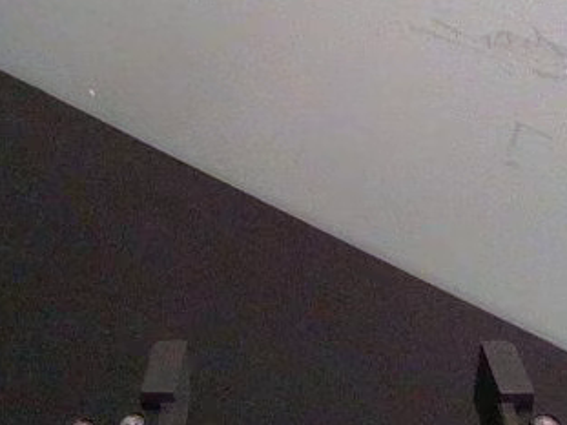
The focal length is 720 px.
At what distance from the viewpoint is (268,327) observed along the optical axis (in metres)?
0.366

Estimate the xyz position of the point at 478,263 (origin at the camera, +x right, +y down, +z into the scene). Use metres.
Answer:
(0.119, 0.031, 0.439)

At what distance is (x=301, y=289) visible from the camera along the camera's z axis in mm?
396

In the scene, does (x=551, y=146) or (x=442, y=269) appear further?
(x=442, y=269)

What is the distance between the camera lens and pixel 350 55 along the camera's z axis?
40.6cm

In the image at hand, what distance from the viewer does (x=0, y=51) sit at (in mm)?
479

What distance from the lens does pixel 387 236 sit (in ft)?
1.473

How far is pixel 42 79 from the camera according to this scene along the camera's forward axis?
1.569 ft

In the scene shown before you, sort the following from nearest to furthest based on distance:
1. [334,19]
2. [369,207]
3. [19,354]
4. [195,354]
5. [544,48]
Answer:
1. [19,354]
2. [195,354]
3. [544,48]
4. [334,19]
5. [369,207]

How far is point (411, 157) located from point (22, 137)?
22.7 centimetres

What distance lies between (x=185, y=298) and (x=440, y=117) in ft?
0.571

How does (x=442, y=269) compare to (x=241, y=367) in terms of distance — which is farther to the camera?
(x=442, y=269)

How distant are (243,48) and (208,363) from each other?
0.621 feet

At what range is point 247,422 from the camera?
1.046ft

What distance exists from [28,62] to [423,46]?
0.864 ft

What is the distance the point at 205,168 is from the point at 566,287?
23.4 centimetres

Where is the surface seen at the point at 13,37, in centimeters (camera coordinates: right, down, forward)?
(-18.0, -11.7, 47.1)

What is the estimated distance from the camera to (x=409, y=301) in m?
0.419

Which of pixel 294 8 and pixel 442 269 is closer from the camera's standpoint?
pixel 294 8

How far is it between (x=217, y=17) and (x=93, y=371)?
0.217m

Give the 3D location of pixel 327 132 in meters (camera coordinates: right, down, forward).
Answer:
(0.026, -0.049, 0.431)

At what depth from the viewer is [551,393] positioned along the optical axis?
1.308 feet

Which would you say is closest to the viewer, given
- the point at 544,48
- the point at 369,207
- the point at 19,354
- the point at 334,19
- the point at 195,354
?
the point at 19,354
